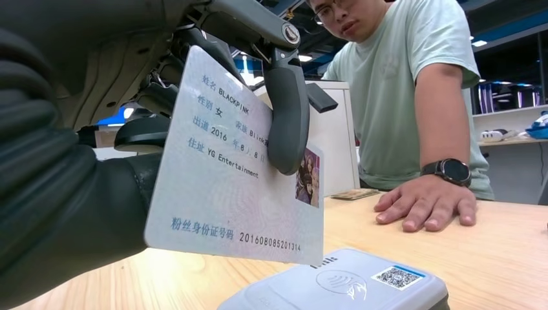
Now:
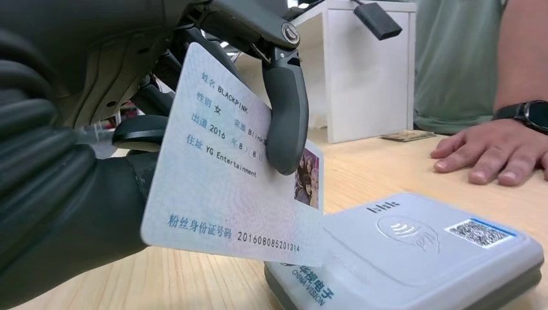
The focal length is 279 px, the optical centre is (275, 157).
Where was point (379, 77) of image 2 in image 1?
[324, 143]
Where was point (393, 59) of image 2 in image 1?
[335, 127]
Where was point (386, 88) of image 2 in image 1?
[331, 152]
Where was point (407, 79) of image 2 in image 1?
[348, 144]
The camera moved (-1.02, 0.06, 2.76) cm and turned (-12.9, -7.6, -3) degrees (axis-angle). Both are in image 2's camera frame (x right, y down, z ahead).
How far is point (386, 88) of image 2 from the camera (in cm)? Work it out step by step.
Match in image 1: (331, 152)
Lens distortion: small
Corrected for the turn = (331, 152) rotated by (12.9, 7.6, 3) degrees = (375, 91)
Disparity in x = 375 - 386 = -11 px
Pixels from centre = 375 - 275 = 100 px
Depth = (focal length * move right - pixels from centre * move ahead) / disparity = (279 * (-1.02) - 100 * 2.76) / (-11) = (-284.58 - 276) / (-11) = -560.58 / (-11) = 51.0 cm
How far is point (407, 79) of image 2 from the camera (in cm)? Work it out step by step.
Match in image 1: (348, 144)
Lens distortion: small
Corrected for the turn = (348, 144) rotated by (12.9, 7.6, 3) degrees = (395, 82)
Disparity in x = 395 - 407 = -12 px
Pixels from centre = 395 - 275 = 120 px
Depth = (focal length * move right - pixels from centre * move ahead) / disparity = (279 * (-1.02) - 120 * 2.76) / (-12) = (-284.58 - 331.2) / (-12) = -615.78 / (-12) = 51.3 cm
